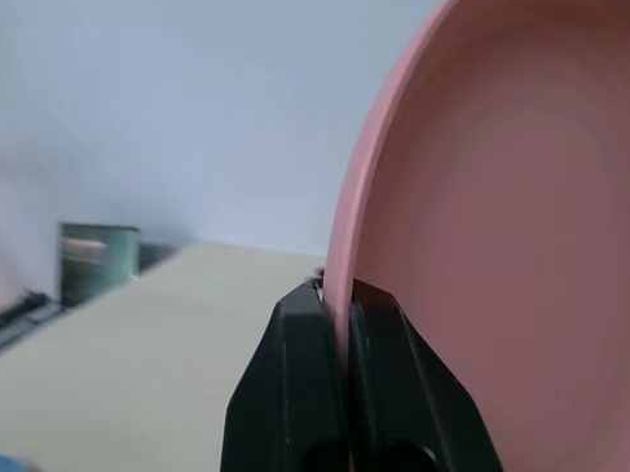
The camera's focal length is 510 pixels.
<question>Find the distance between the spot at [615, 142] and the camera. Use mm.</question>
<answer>165</answer>
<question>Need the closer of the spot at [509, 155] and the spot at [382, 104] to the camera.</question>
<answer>spot at [382, 104]</answer>
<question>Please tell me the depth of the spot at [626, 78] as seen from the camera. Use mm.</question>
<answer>159</answer>
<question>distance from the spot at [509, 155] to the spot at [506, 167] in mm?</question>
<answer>3</answer>
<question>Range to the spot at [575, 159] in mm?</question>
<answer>156</answer>
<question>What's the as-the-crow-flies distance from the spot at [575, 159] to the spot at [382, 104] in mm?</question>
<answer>97</answer>
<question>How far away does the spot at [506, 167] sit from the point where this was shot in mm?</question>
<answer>139</answer>
